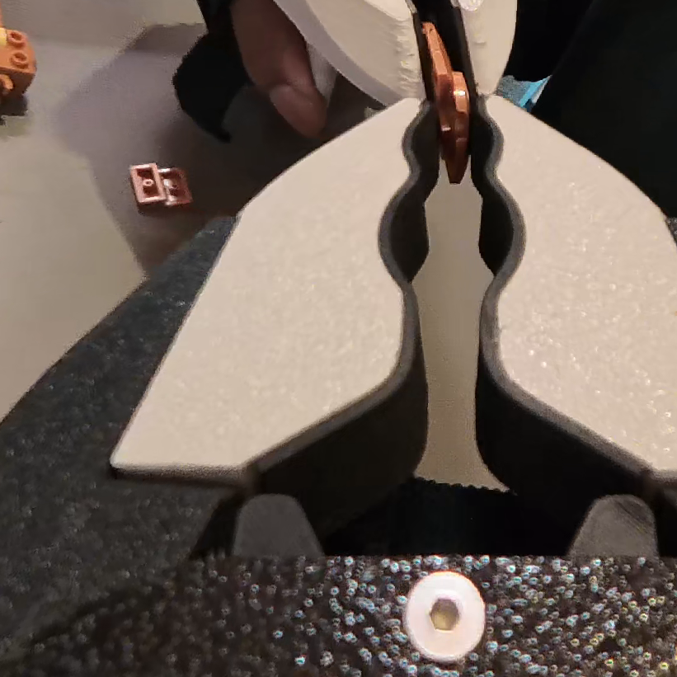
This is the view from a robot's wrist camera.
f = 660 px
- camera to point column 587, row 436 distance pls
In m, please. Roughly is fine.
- 0.07 meters
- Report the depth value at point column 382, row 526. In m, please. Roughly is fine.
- 0.19 meters
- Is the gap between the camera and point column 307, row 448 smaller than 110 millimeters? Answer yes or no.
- yes
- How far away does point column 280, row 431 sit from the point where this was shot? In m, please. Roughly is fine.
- 0.07 meters
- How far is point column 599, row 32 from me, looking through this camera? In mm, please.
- 337 millimeters
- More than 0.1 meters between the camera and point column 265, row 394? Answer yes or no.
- no
